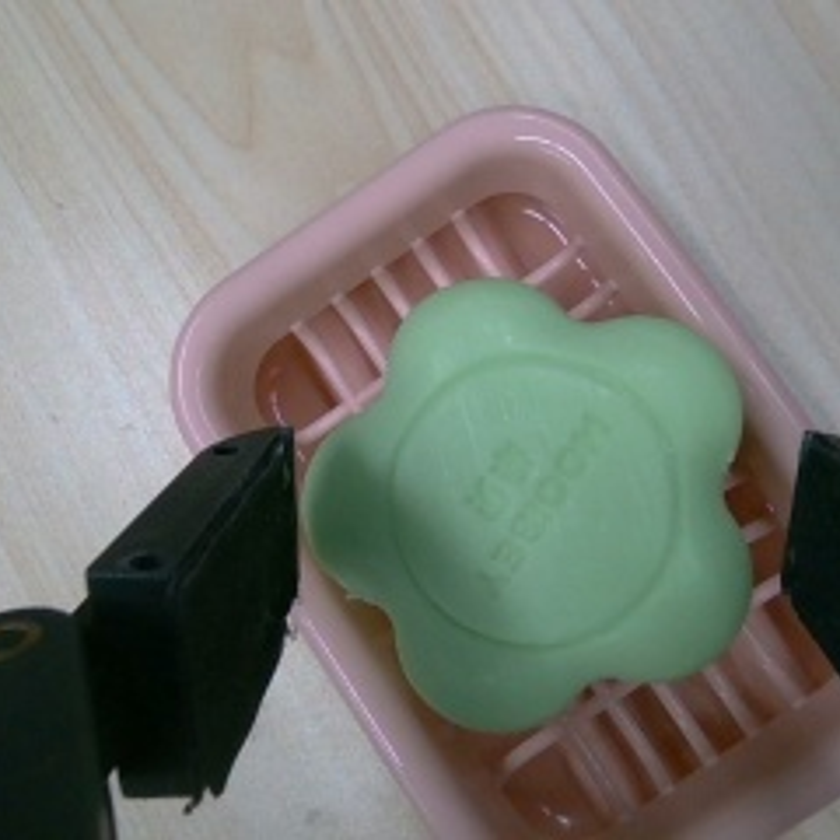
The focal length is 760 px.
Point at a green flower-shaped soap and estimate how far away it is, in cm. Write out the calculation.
Pixel: (516, 516)
Endpoints: (513, 286), (534, 723)
Apparent span = sqrt((534 - 513)^2 + (723 - 286)^2) = 438 px
True span ≈ 6.0 cm
Distance from the camera = focal length * true span / apparent span = 760 * 6.0 / 438 = 10.4 cm
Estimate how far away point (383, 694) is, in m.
0.121
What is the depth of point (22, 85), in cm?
16.8
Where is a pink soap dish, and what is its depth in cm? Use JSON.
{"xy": [712, 754], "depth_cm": 12.9}
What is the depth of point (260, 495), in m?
0.081
